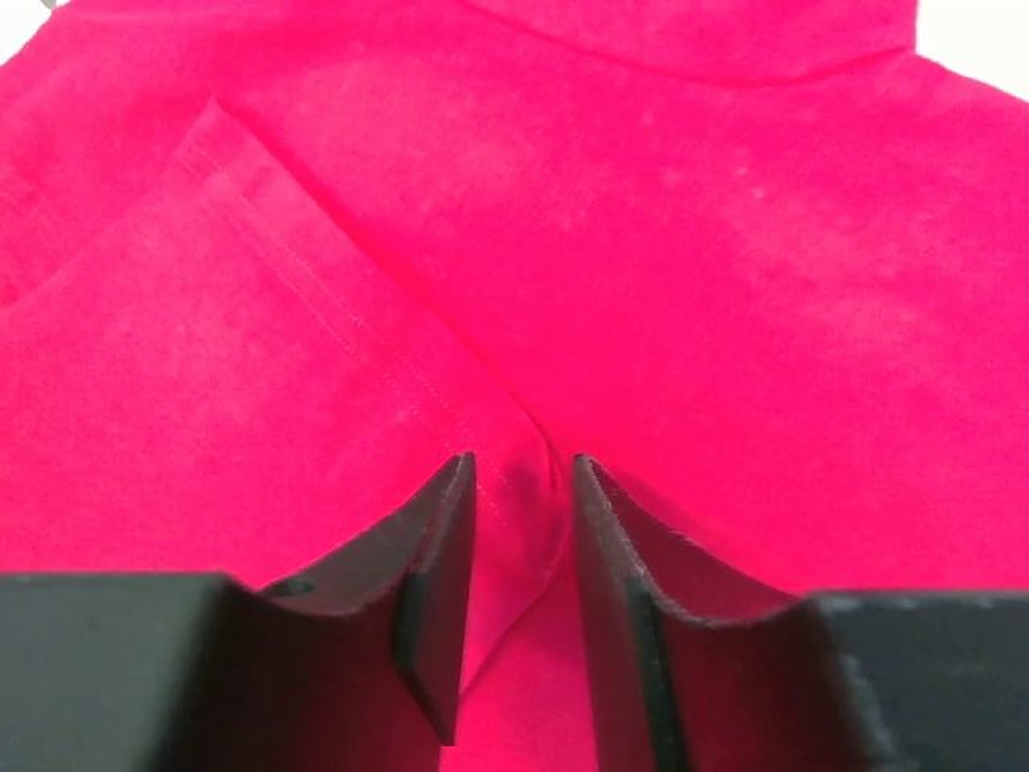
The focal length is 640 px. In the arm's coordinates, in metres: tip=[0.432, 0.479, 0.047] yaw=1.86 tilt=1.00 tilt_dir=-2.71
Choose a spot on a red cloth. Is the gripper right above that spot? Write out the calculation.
Red cloth: at (327, 248)
Going straight down, the gripper lands at: (536, 471)
Error right in the picture ≈ -0.061 m
Error up in the picture ≈ 0.064 m
Picture right, in the arm's axes = (cos(yaw), sin(yaw)) = (cos(1.86), sin(1.86)) = (-0.285, 0.958)
Picture up, in the arm's axes = (-sin(yaw), cos(yaw)) = (-0.958, -0.285)
Move = error right × picture right + error up × picture up = -0.061 × (-0.285, 0.958) + 0.064 × (-0.958, -0.285) = (-0.044, -0.077) m
Goal = tip + move = (0.432, 0.479) + (-0.044, -0.077) = (0.388, 0.402) m
Distance to move = √((-0.044)² + (-0.077)²) = 0.089 m
Lined up (within 0.02 m)? 0.089 ≥ 0.02, so no
